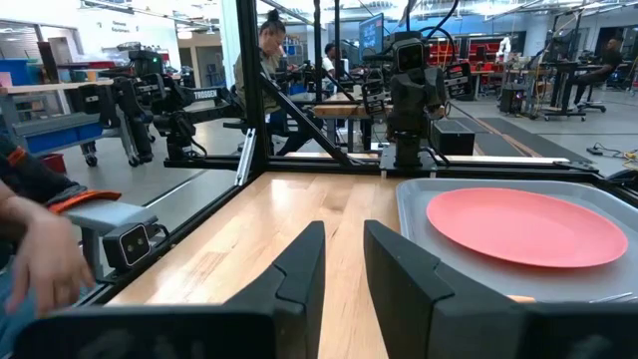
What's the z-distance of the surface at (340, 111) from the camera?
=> Around 73 inches.
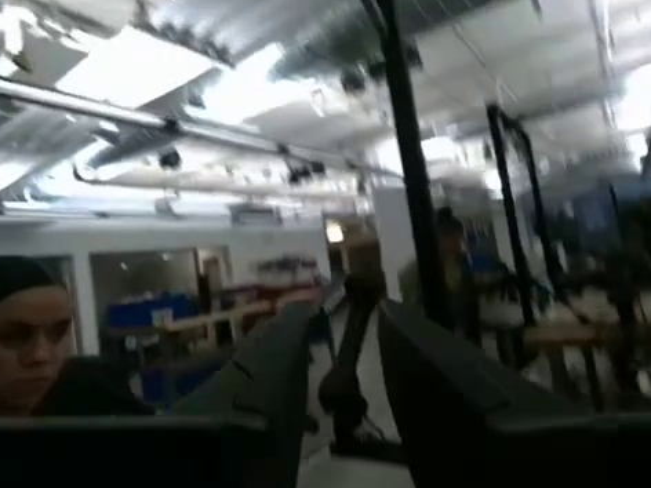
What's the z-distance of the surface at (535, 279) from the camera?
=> Around 82 inches.
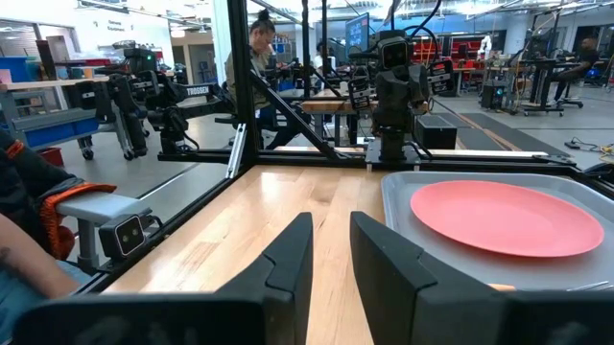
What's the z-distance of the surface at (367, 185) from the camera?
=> Around 25 inches.
